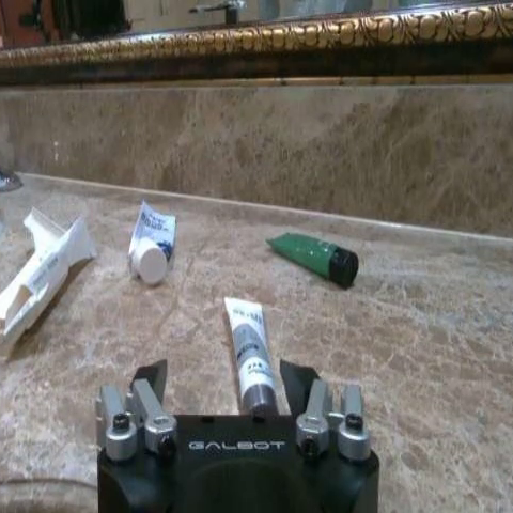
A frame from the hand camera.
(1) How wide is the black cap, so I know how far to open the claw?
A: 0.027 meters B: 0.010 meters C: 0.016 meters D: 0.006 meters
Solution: A: 0.027 meters
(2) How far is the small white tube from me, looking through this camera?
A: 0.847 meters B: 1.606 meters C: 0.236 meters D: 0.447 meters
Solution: C: 0.236 meters
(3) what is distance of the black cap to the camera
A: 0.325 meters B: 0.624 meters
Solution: A: 0.325 meters
